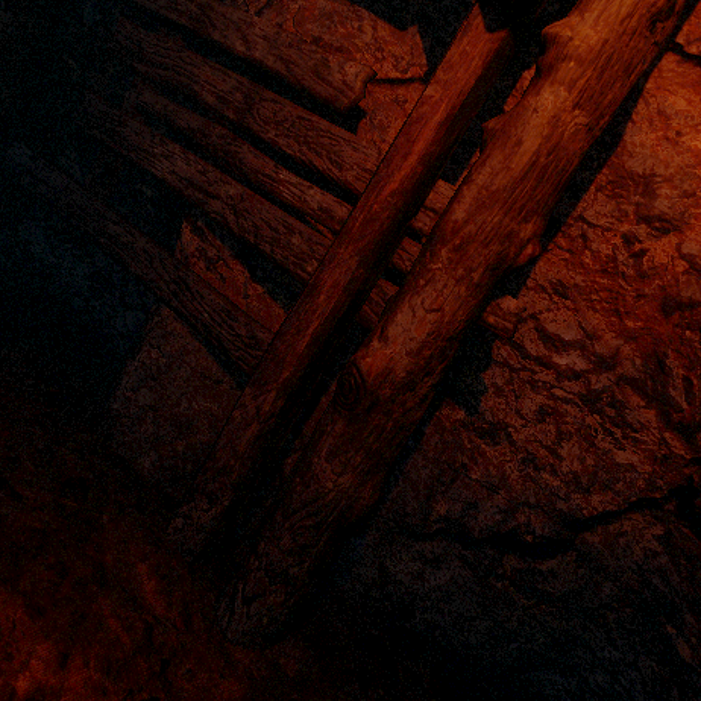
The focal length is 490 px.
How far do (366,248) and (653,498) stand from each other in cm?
187

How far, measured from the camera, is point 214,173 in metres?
2.60

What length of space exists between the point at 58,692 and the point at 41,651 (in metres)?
0.13

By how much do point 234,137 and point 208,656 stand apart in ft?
7.87

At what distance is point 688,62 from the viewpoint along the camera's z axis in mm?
1987

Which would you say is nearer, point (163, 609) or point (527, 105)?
point (527, 105)

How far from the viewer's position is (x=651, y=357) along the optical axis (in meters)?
2.24

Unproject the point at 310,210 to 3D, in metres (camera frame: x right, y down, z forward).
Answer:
(-0.19, -0.69, 2.35)

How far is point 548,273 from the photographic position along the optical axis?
2.40m

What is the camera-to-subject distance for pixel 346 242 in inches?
79.1

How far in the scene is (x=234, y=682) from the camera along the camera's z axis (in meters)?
1.98

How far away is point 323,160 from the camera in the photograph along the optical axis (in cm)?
232

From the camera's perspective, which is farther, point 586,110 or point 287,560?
point 287,560

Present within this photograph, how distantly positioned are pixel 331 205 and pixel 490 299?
891mm

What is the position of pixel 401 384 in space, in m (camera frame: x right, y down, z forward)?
(0.19, 0.12, 1.82)

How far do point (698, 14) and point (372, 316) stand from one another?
193 centimetres

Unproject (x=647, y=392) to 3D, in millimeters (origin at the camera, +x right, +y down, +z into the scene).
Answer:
(1427, 198, 2271)

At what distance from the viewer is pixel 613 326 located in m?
2.28

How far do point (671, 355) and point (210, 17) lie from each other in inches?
117

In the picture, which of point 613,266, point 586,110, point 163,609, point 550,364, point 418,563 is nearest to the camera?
point 586,110

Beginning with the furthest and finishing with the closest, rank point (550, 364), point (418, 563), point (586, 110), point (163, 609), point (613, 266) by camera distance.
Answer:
1. point (418, 563)
2. point (550, 364)
3. point (613, 266)
4. point (163, 609)
5. point (586, 110)

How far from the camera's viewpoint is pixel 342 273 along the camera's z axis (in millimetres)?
2031

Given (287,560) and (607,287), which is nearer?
(287,560)
